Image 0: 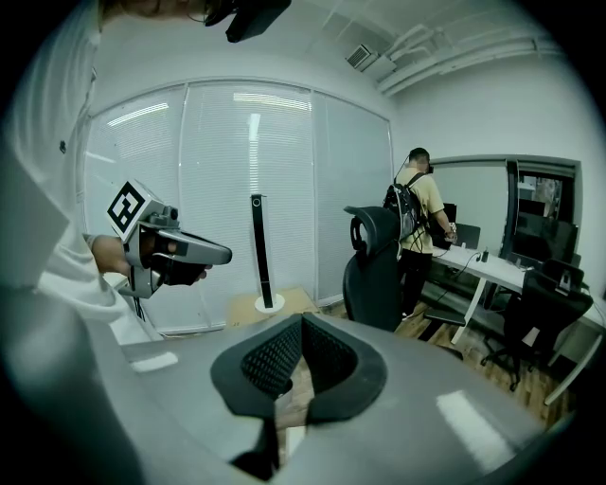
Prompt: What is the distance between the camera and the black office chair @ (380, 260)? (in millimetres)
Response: 510 millimetres

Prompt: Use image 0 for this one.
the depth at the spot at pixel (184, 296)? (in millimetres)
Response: 1036 millimetres

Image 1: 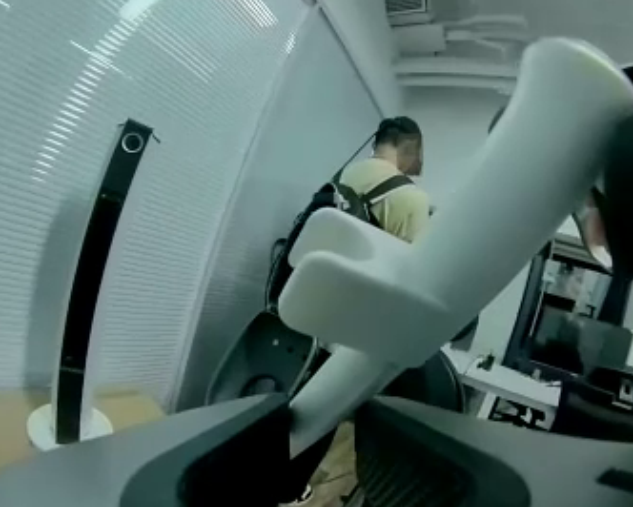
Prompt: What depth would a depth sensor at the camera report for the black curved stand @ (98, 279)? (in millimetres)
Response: 588 millimetres

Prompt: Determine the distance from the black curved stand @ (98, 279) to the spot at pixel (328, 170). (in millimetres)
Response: 1447 millimetres

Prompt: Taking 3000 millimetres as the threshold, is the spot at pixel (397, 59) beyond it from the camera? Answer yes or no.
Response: no

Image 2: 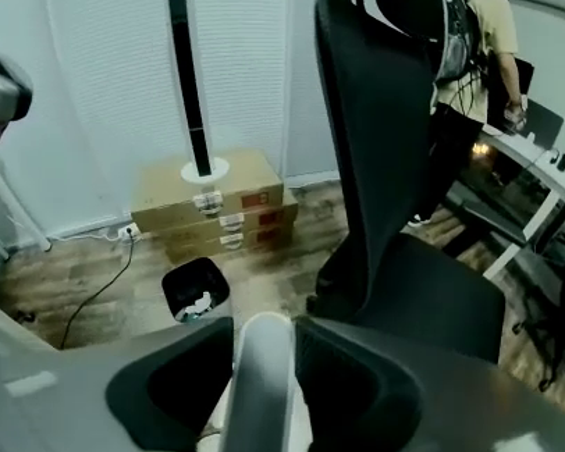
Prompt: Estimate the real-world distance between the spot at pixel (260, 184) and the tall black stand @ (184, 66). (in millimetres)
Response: 586 millimetres

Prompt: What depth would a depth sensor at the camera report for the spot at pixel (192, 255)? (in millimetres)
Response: 1054 millimetres

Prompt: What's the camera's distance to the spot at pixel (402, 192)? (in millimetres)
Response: 392 millimetres

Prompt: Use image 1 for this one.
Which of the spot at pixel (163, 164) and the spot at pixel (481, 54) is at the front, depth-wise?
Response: the spot at pixel (163, 164)

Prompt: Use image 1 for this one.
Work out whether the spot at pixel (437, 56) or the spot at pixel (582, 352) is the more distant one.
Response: the spot at pixel (437, 56)

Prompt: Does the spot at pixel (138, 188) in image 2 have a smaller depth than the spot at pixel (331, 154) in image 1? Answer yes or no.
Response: yes

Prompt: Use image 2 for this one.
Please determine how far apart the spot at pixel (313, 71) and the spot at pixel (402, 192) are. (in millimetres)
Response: 1083 millimetres

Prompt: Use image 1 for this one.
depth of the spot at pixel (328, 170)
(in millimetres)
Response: 1773 millimetres

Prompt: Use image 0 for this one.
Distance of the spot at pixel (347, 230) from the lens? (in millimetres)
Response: 1546 millimetres

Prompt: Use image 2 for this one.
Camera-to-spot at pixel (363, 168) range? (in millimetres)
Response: 233 millimetres

